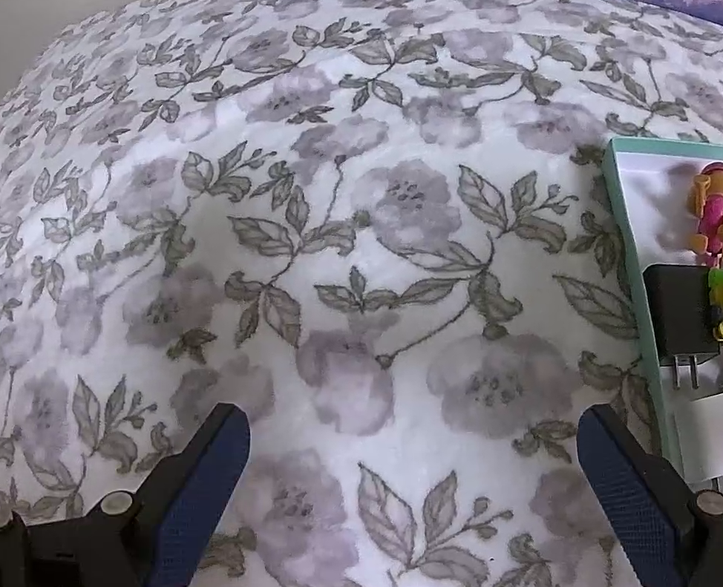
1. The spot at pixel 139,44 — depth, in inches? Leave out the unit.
19
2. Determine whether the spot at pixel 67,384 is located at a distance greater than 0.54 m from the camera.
No
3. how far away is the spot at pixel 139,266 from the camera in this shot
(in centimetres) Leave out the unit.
30
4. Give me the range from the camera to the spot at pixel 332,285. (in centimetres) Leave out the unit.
27
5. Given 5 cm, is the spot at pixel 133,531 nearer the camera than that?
No
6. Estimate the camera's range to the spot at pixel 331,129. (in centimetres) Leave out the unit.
33
